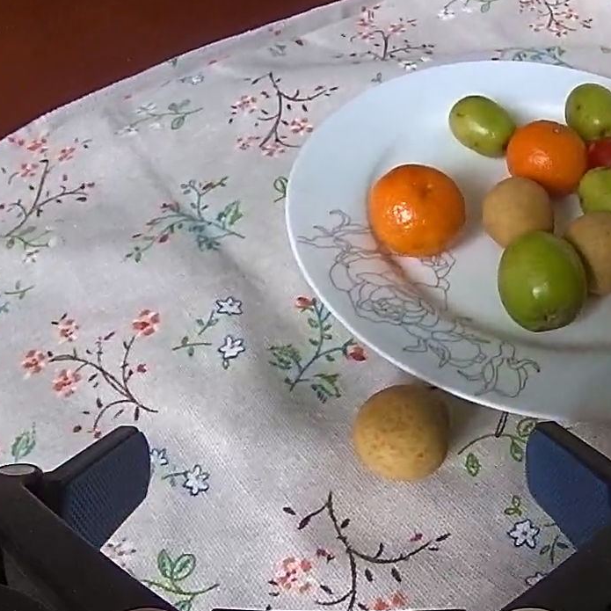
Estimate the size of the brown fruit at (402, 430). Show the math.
True span: about 2.8 cm
Opposite edges: (390, 480), (414, 382)
Span in pixels = sqrt((414 - 390)^2 + (480 - 382)^2) = 101 px
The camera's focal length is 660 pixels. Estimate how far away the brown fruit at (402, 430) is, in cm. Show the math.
Distance from the camera = focal length * true span / span in pixels = 660 * 2.8 / 101 = 18.3 cm
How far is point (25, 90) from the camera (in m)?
0.296
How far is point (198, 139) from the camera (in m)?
0.301
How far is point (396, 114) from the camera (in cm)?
29.8
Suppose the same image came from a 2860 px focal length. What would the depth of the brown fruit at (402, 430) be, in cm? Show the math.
Distance from the camera = focal length * true span / span in pixels = 2860 * 2.8 / 101 = 79.3 cm
